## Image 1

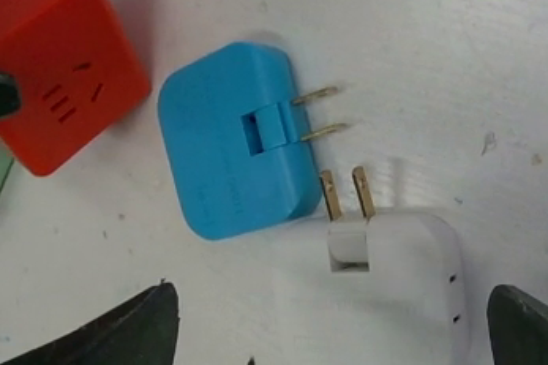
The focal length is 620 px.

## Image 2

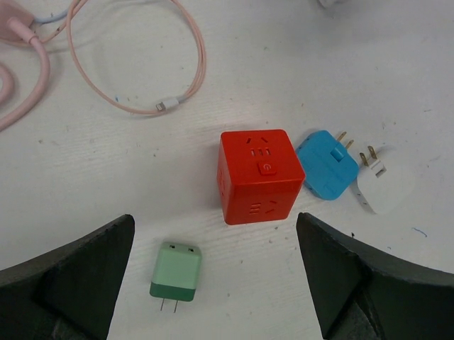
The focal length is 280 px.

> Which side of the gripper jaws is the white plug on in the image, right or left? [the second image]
right
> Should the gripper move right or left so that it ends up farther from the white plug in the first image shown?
left
